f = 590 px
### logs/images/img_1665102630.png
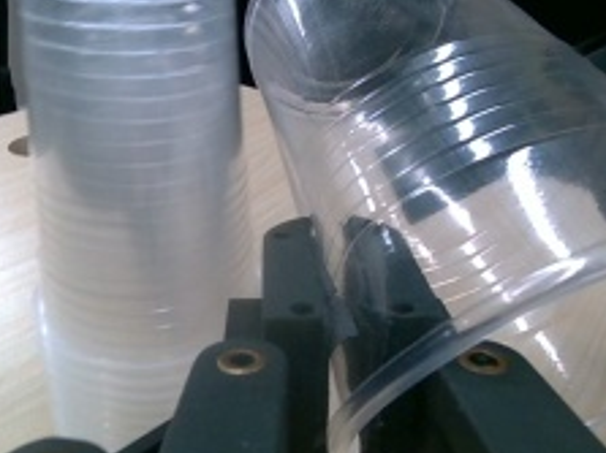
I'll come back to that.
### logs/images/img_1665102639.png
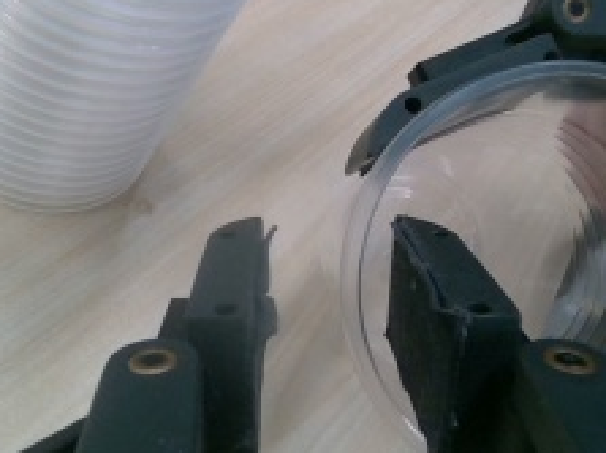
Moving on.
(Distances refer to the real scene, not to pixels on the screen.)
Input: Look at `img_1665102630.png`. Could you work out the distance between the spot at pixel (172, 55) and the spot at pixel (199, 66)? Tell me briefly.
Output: About 0.8 cm.
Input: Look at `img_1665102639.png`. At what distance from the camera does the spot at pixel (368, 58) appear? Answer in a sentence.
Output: It's roughly 29.9 cm from the lens.
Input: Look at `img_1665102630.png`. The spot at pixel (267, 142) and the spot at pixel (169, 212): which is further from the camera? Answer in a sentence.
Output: I think the spot at pixel (267, 142).
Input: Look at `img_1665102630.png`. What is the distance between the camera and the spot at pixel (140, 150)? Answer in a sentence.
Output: That's 13.5 cm.
